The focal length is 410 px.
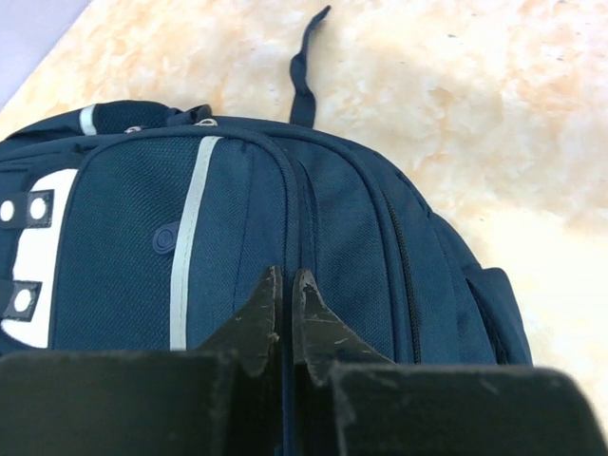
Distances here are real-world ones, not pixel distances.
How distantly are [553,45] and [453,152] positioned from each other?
4.47 inches

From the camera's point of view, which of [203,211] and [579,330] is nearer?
[203,211]

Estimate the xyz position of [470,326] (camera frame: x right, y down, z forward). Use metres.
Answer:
(0.077, 0.046, 0.193)

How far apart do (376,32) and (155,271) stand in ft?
0.967

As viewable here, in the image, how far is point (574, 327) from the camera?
26.6 centimetres

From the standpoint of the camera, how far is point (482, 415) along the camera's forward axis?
1.24 inches

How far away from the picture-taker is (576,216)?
28.3 cm

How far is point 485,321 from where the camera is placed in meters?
0.207

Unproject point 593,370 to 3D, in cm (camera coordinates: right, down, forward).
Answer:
(17.8, 8.8, 25.7)

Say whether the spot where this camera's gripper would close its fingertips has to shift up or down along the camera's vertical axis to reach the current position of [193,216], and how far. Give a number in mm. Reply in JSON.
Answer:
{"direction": "up", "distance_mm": 25}

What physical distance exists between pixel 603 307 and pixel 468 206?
10.4cm

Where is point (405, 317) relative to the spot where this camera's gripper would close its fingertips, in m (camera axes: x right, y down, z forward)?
(0.046, 0.016, 0.015)

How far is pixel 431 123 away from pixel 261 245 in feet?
0.716

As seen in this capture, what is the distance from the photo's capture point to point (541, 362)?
10.46 inches

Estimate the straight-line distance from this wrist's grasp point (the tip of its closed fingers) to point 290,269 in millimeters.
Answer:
7

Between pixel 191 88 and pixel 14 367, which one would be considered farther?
pixel 191 88

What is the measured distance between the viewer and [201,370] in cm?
3.4

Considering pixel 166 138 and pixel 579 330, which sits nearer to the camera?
pixel 166 138

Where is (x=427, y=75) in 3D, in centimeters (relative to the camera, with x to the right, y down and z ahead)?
(10.1, -12.6, 34.1)

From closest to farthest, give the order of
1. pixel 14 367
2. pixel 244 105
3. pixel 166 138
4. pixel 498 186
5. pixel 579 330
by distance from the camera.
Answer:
pixel 14 367
pixel 166 138
pixel 579 330
pixel 498 186
pixel 244 105

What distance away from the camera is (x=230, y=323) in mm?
94

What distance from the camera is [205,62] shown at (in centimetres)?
40.9

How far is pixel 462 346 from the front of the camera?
18.6cm

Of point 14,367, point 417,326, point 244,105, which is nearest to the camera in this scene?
point 14,367

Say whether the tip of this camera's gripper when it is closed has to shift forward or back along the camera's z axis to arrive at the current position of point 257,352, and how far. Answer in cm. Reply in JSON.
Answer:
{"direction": "back", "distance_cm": 7.3}

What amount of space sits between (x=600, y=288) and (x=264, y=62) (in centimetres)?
32.5

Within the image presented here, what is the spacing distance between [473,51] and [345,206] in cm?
23.8
